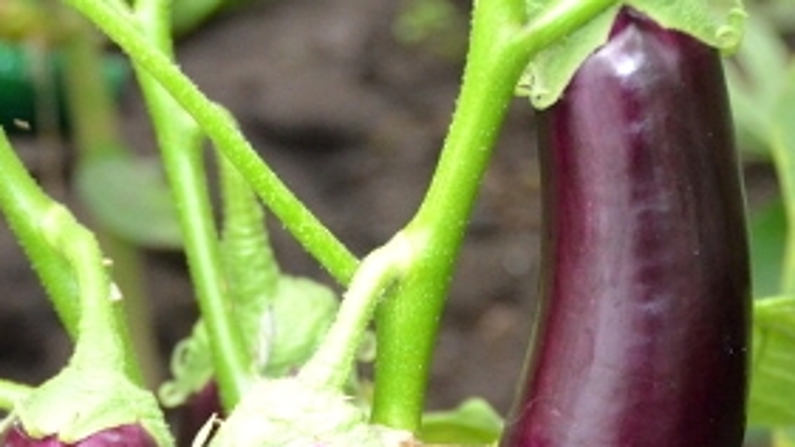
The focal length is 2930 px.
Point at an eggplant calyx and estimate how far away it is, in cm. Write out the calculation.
Position in the image: (295, 431)
Edges: (196, 439), (408, 437)
Apparent size = sqrt((408 - 196)^2 + (439 - 437)^2) = 212 px
Actual size: about 4.6 cm
Depth = focal length * actual size / apparent size = 2930 * 4.6 / 212 = 63.6 cm
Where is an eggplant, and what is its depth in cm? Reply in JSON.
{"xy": [606, 403], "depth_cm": 64.2}
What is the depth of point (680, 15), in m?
0.63
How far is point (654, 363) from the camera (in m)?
0.64
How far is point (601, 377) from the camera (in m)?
0.64
